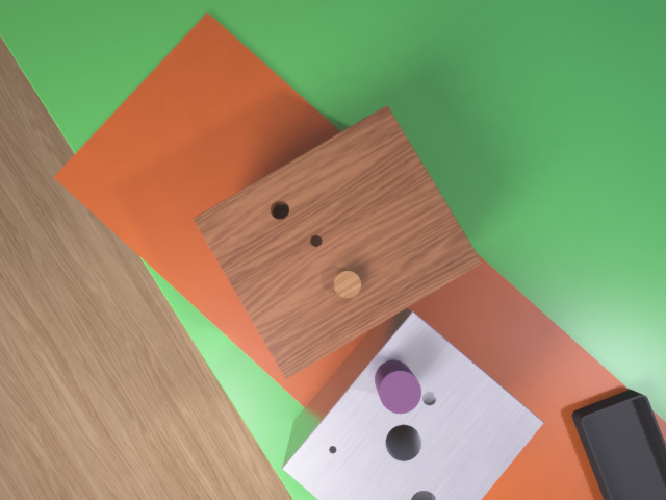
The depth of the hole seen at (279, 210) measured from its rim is 0.7 in.
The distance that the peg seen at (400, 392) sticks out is 0.9 in.
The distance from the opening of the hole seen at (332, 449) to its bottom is 0.2 in.
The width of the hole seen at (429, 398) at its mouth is 0.4 in.
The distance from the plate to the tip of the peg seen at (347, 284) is 0.3 in.
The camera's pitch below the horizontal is 88°.
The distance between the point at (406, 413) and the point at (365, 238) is 4.9 in.
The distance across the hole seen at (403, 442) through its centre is 1.0 in.
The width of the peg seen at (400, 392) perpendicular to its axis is 1.1 in.
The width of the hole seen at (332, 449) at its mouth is 0.2 in.
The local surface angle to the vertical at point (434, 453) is 90°.
